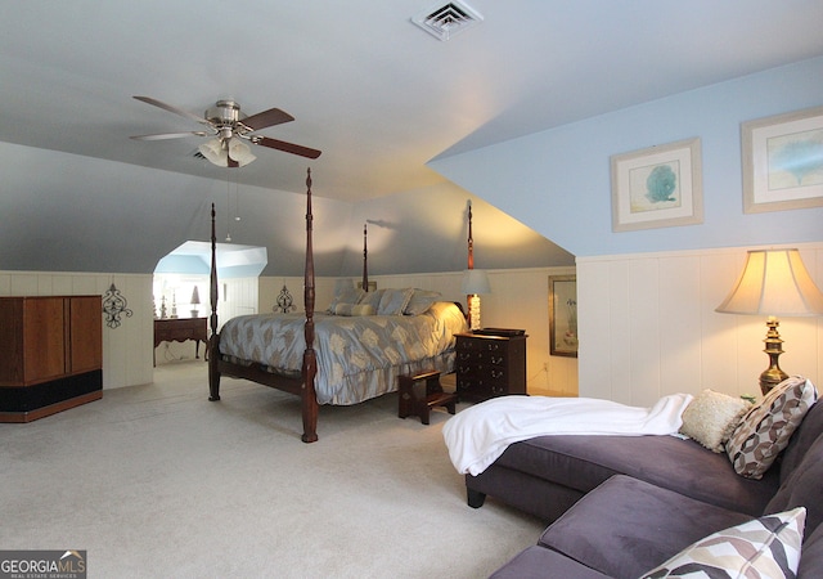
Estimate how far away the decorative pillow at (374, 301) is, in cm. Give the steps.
Endpoints: (384, 291), (371, 313)
True span ≈ 32.0 cm
Span in the image = √((384 - 371)² + (313 - 291)²) = 26 px
Focal length ≈ 450 px
Distance from the camera = focal length × true span / span in the image = 450 × 32.0 / 26 = 553.8 cm
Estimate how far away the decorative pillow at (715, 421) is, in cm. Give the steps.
Endpoints: (740, 397), (707, 449)
True span ≈ 27.3 cm
Span in the image = √((740 - 707)² + (449 - 397)²) = 62 px
Distance from the camera = focal length × true span / span in the image = 450 × 27.3 / 62 = 198.1 cm
